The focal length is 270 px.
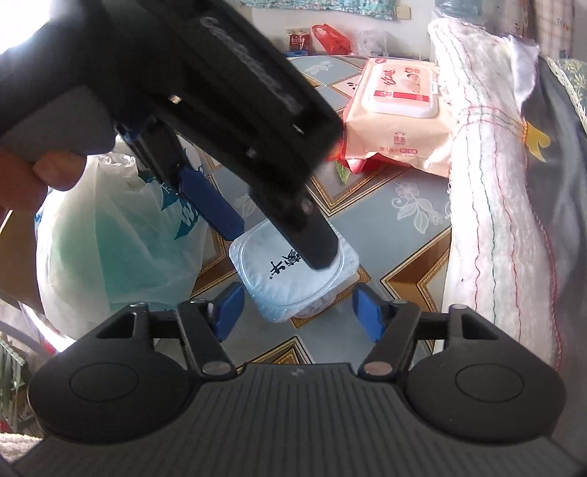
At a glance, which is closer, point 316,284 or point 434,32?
point 316,284

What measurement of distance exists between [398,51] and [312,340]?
164.5 cm

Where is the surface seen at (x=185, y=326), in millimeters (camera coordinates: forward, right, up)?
(74, -34, -30)

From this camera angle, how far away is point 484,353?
54mm

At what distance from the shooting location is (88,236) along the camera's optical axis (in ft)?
0.465

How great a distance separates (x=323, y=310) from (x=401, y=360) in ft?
0.427

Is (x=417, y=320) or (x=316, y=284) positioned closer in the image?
(x=417, y=320)

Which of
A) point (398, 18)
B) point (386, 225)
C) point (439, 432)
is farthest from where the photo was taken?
point (398, 18)

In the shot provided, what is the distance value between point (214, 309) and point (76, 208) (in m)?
0.132

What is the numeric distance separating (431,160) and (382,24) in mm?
1463

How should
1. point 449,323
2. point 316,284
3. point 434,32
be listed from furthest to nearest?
point 434,32 > point 316,284 > point 449,323

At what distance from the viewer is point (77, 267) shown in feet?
0.437

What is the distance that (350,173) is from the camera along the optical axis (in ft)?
0.860

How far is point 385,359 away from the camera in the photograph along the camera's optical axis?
2.40 inches

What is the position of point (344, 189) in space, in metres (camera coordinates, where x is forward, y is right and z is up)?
(0.252, 0.043, 0.036)

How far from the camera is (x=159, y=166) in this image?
116mm

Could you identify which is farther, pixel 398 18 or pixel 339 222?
pixel 398 18

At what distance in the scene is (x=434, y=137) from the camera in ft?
0.720

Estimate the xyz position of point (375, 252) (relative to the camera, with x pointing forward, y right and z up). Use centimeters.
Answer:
(21.0, 6.1, -1.9)

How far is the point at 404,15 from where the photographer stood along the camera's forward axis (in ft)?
3.503

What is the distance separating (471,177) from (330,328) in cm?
15.2

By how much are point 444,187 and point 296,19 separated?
1645mm

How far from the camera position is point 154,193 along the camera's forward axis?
0.621 ft
